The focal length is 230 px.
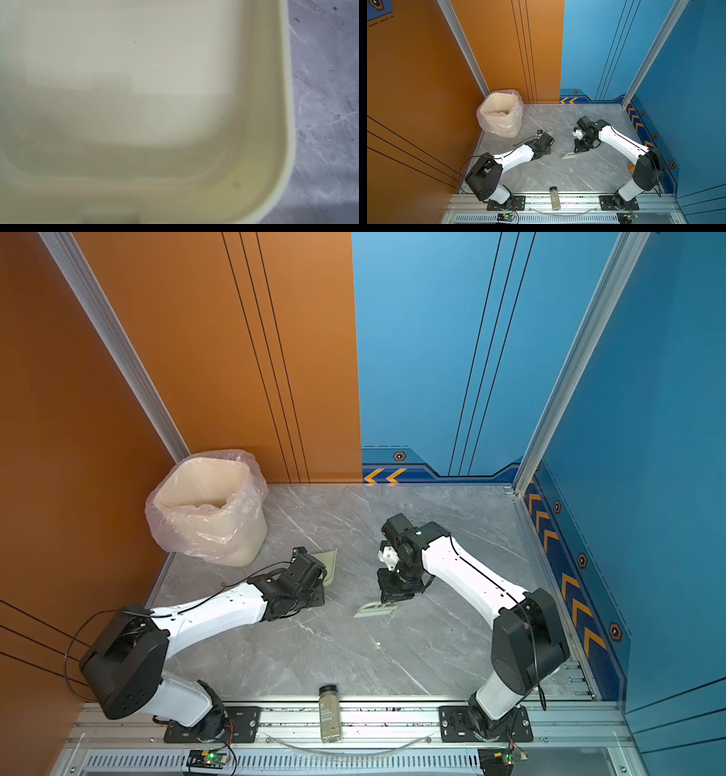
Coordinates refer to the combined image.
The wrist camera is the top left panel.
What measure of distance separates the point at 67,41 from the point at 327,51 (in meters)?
0.21

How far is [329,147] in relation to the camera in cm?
22.2

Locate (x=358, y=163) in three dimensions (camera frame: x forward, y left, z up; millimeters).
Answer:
(234, -132, -36)

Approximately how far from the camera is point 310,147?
0.21 meters

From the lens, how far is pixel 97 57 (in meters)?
0.10

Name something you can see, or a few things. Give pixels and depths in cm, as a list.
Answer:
- pale green dustpan (110, 51): 10.2 cm

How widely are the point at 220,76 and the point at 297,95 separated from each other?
11.5 centimetres

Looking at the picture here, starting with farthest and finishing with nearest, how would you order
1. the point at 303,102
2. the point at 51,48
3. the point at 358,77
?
the point at 358,77, the point at 303,102, the point at 51,48

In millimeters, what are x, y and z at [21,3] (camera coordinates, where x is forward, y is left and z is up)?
(87, 70, 46)

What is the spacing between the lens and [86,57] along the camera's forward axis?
0.10 meters

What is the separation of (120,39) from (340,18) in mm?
204

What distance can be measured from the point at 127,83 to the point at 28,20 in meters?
0.05

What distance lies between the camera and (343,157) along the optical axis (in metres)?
0.23

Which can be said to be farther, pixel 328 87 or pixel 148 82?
pixel 328 87

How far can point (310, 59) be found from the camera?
21.8 centimetres

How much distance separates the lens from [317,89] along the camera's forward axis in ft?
0.72

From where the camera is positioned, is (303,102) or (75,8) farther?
(303,102)

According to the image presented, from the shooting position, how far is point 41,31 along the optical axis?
0.298ft
